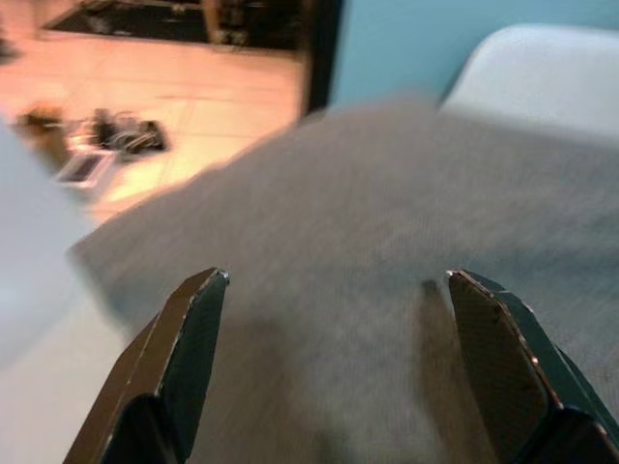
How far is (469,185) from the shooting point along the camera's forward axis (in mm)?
144

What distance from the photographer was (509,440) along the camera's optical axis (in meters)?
0.076

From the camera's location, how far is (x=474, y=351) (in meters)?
0.093

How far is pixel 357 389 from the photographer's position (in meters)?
0.117

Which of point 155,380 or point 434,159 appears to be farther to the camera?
point 434,159

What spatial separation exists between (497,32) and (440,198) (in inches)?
16.10

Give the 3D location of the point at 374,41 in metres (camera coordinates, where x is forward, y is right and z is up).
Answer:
(0.468, 0.074, 0.225)

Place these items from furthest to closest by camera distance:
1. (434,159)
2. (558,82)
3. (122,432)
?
1. (558,82)
2. (434,159)
3. (122,432)

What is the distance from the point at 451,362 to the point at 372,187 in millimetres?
67

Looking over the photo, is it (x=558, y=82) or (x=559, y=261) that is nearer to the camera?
(x=559, y=261)

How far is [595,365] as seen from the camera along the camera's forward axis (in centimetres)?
11.4

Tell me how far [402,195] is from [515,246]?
4.1 centimetres

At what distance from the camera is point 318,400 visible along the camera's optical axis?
0.115 metres

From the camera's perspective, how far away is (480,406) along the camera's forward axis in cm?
8.8

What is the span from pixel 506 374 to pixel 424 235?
0.058 metres

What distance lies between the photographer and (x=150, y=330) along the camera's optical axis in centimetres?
8.0

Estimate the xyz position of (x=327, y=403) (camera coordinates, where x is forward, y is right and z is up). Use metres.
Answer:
(0.114, 0.004, -0.050)

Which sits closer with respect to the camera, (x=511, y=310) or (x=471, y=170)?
(x=511, y=310)

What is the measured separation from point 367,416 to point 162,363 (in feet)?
0.220

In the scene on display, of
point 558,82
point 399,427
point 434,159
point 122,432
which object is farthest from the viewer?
point 558,82

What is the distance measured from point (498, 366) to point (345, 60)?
47.0 cm

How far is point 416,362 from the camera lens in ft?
0.361

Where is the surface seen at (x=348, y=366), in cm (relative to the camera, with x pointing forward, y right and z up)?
(12.0, 1.1, -4.2)
